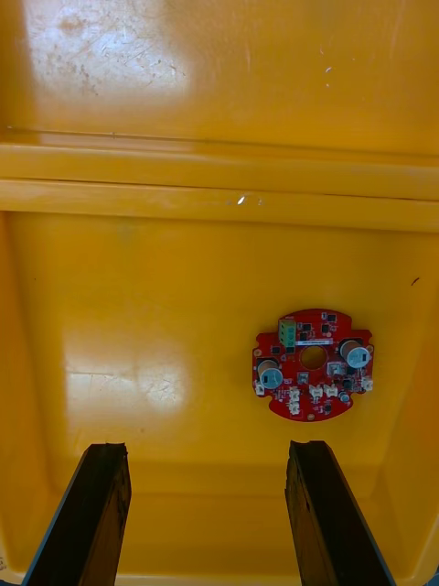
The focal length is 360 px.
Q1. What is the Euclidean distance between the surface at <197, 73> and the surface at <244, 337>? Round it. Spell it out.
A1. eighteen centimetres

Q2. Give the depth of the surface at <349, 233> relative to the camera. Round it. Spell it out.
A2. twenty-four centimetres

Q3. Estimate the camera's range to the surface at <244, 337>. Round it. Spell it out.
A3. twenty-seven centimetres

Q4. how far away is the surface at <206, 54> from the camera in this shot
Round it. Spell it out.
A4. twenty centimetres

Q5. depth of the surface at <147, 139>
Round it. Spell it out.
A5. twenty-two centimetres

